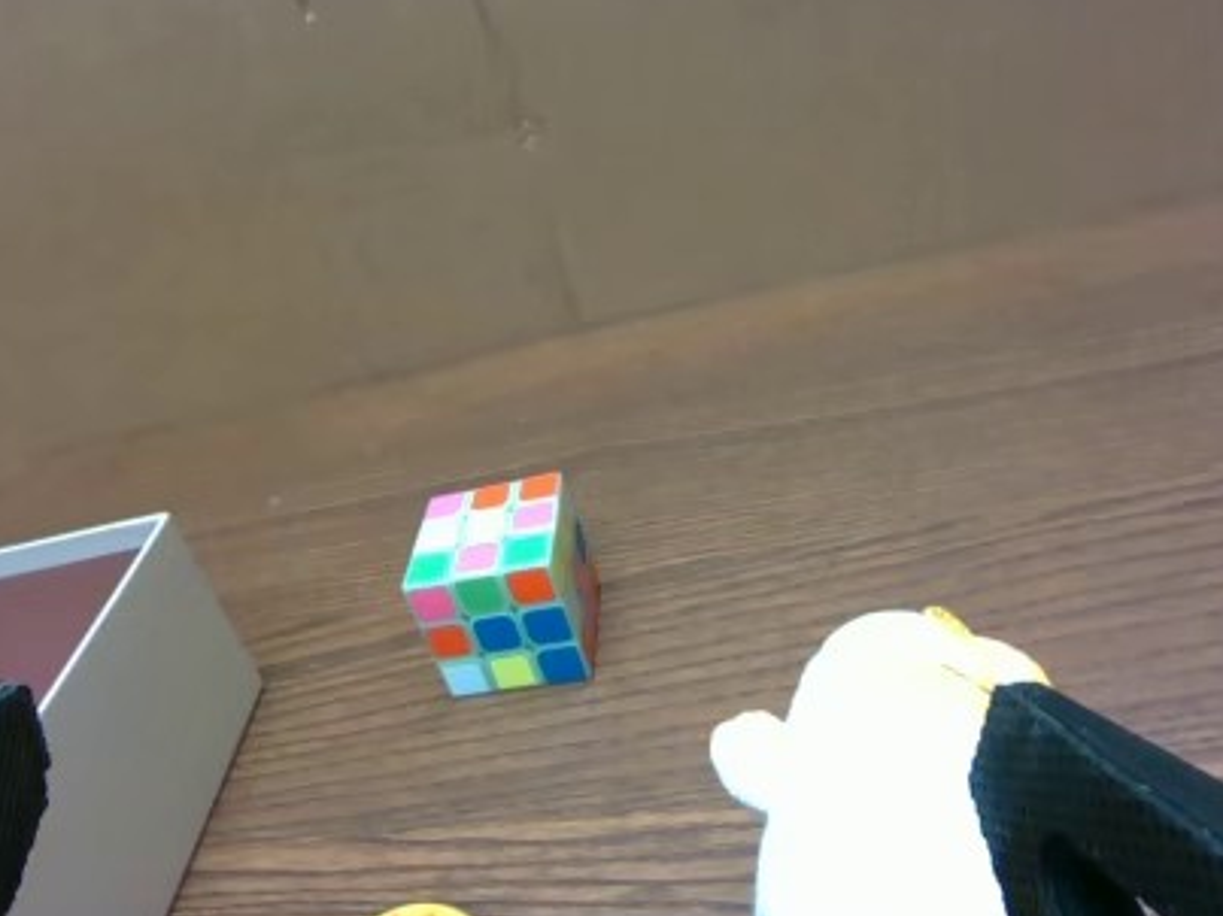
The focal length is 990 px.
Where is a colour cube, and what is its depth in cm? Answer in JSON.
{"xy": [499, 583], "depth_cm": 34.2}
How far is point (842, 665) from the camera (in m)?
0.256
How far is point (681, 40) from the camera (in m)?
0.541
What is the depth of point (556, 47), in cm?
55.2
